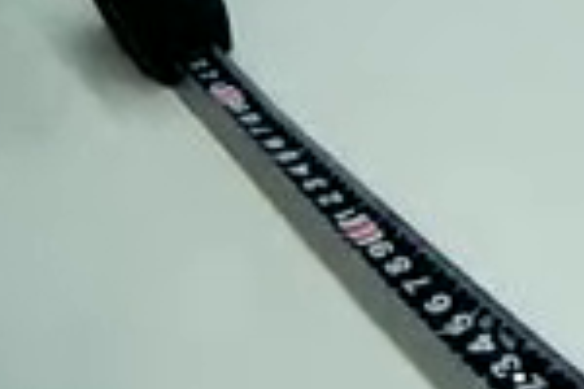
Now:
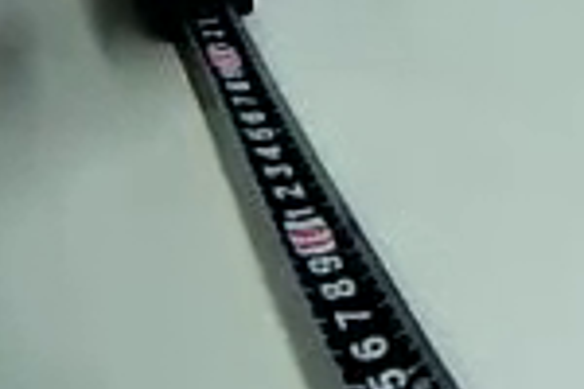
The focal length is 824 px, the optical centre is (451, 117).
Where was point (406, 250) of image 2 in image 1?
[434, 228]
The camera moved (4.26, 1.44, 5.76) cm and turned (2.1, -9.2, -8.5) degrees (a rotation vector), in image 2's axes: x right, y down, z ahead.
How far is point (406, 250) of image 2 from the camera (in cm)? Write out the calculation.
Same point in image 1: (434, 228)
Lens distortion: small
Without the rotation = (434, 228) rotated by (-2.1, 9.2, 8.5) degrees = (548, 266)
Shift in x = 548 − 406 = 142 px
Pixels from centre = 548 − 451 = 97 px
Depth = (focal length × move right − pixels from centre × move ahead) ÷ shift = (824 × 4.26 − 97 × 5.76) ÷ 142 = (3510.24 − 558.72) ÷ 142 = 2951.52 ÷ 142 = 20.8 cm
